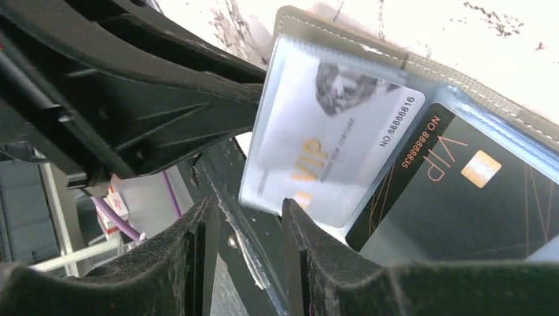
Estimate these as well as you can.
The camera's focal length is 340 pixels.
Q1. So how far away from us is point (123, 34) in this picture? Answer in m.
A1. 0.145 m

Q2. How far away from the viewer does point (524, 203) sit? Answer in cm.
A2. 10.8 cm

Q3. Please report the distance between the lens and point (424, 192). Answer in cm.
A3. 13.4 cm

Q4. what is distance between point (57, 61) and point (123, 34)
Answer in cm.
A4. 3.4 cm

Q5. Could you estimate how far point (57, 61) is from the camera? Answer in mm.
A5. 119 mm

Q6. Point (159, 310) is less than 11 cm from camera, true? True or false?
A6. true

